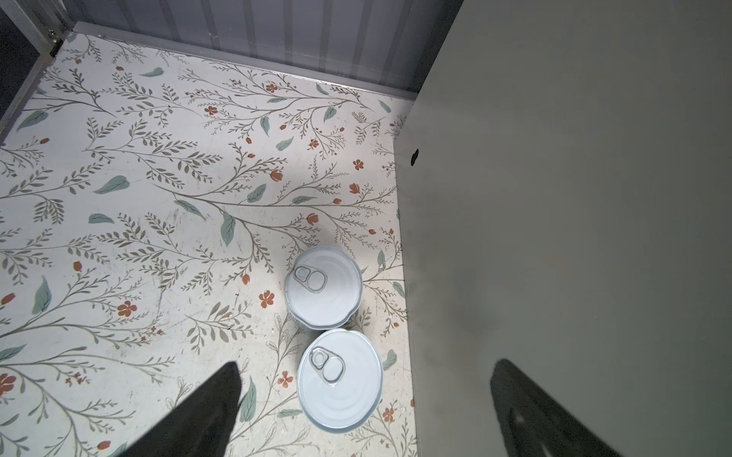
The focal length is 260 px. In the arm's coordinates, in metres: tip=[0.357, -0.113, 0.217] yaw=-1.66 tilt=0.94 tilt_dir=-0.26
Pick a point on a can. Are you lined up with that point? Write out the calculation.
Can: at (339, 370)
Where the gripper would land if lowered straight down: (324, 368)
Gap right in the picture: about 0.012 m
Gap up in the picture: about -0.001 m
Picture right, in the arm's axes = (cos(yaw), sin(yaw)) = (cos(-1.66), sin(-1.66)) = (-0.089, -0.996)
Picture up, in the arm's axes = (-sin(yaw), cos(yaw)) = (0.996, -0.089)
Move = gap right * picture right + gap up * picture up = 0.012 * (-0.089, -0.996) + (-0.001) * (0.996, -0.089) = (-0.002, -0.012) m
New position = tip + move = (0.357, -0.113) + (-0.002, -0.012) = (0.355, -0.125) m
Length of the move = sqrt((-0.002)^2 + (-0.012)^2) = 0.012 m
Lined up (within 0.02 m)? 0.012 < 0.02, so yes
